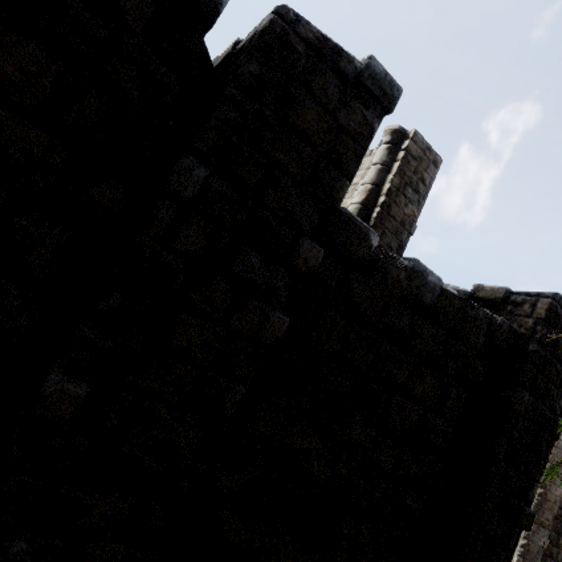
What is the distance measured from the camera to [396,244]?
34.0 feet

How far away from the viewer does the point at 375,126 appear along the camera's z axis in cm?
386

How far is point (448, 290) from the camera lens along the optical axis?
499 cm

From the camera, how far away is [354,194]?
11.7 metres

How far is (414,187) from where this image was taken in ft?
34.5

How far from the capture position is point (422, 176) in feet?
34.9

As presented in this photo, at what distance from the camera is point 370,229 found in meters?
4.36
